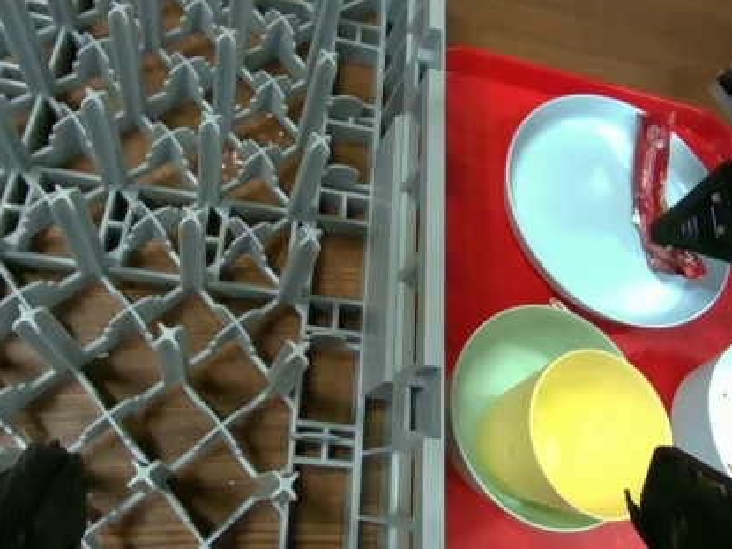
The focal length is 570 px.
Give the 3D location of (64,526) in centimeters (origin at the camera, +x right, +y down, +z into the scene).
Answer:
(-4.8, 4.0, 8.9)

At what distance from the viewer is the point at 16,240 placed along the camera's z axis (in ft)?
0.983

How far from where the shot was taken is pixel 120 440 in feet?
0.943

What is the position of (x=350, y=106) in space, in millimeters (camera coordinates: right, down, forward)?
(-11, -111, 378)

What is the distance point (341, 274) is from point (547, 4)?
331 mm

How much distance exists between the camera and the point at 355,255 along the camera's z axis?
36.1cm

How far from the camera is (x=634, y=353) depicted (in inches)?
15.26

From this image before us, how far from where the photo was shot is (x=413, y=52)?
33.6 centimetres

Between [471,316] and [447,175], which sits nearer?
[471,316]

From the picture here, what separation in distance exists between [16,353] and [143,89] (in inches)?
6.34

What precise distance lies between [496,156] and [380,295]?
0.559 feet

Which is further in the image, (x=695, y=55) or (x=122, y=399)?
(x=695, y=55)

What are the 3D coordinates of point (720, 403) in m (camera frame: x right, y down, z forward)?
(0.239, 0.087, 0.384)

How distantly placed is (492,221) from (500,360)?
0.101 metres

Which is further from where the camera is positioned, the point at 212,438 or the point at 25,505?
the point at 212,438

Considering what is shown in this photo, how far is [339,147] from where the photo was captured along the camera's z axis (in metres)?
0.381

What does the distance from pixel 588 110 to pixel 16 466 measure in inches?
17.65

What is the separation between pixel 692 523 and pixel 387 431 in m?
0.222

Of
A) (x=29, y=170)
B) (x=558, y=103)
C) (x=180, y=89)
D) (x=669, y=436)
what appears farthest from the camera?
(x=558, y=103)

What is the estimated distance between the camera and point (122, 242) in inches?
12.22

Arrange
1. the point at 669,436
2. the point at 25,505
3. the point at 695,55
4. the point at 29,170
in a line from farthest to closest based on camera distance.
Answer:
the point at 695,55
the point at 29,170
the point at 669,436
the point at 25,505

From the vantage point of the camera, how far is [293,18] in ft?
1.263

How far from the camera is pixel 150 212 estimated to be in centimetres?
30.8
